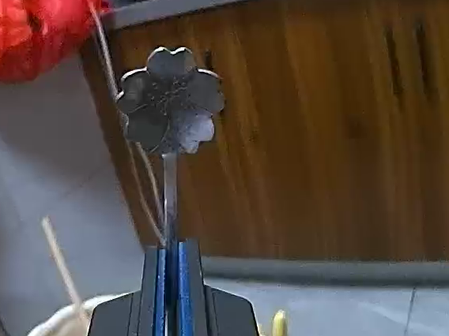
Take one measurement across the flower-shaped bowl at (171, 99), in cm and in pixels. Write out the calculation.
Real size: about 2.5 cm
Edges: (128, 139), (211, 72)
Size in the image = sqrt((211 - 128)^2 + (139 - 72)^2) = 107 px
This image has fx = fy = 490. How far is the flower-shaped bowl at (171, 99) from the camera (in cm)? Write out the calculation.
Depth = focal length * real size / size in the image = 490 * 2.5 / 107 = 11.4 cm
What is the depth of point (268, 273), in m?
1.24
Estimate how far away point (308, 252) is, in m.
1.16
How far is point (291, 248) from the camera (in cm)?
117.5
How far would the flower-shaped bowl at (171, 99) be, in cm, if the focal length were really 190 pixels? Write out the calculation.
Depth = focal length * real size / size in the image = 190 * 2.5 / 107 = 4.4 cm
